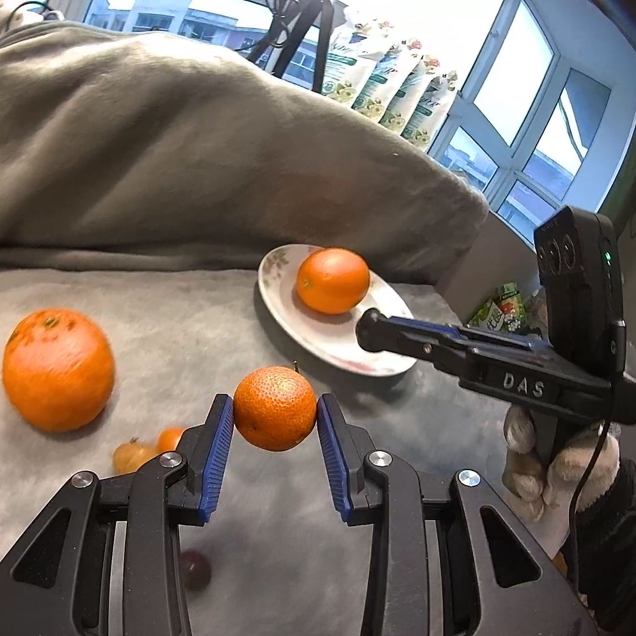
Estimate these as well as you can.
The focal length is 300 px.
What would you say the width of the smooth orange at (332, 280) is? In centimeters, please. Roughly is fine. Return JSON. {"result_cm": 7}
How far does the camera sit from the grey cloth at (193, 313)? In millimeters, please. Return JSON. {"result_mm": 246}
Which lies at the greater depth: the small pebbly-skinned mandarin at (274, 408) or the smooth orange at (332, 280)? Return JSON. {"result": "smooth orange"}
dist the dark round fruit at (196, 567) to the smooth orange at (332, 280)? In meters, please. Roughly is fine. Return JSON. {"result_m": 0.24}
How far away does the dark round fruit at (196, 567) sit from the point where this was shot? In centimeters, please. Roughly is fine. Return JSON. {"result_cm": 11}
